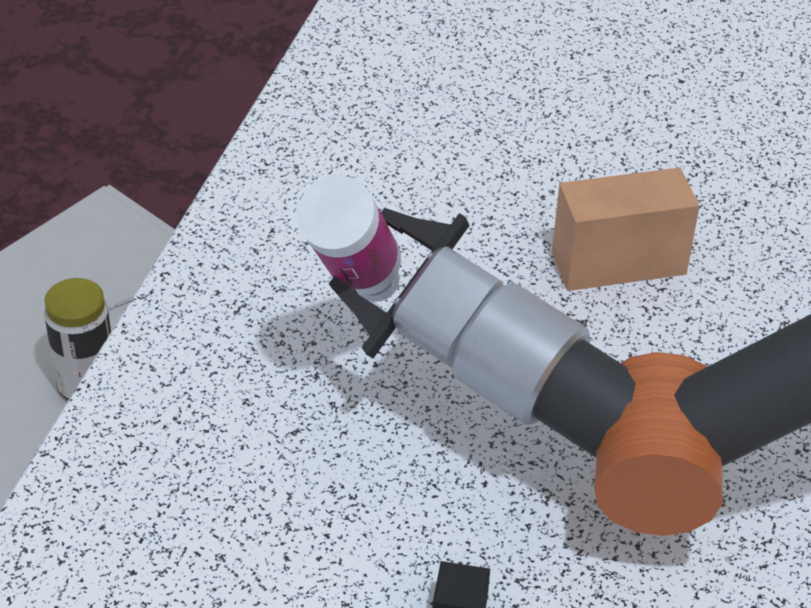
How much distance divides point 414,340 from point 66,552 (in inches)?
9.59

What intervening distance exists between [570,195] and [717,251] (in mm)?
129

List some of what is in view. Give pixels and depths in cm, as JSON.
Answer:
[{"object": "block", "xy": [624, 228], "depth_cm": 117.8}]

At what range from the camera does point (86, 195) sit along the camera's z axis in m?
2.68

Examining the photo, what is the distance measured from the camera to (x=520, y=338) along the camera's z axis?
1013 mm

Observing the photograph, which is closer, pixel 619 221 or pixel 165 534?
pixel 165 534

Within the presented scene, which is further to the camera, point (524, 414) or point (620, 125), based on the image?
point (620, 125)

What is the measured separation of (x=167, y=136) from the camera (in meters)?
2.78

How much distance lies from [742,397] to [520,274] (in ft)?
0.91

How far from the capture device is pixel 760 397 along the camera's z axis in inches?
38.23

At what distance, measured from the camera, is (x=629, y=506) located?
39.26 inches

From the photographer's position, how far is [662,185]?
1.19 metres

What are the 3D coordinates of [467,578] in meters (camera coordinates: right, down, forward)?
(0.036, 0.157, 1.002)

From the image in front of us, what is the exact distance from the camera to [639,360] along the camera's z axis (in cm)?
101.8

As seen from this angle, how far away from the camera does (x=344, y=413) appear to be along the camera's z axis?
112.7 centimetres

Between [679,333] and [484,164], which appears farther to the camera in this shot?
[484,164]

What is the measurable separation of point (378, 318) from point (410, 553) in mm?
143

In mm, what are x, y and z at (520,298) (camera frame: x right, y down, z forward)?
(68, -3, 1030)
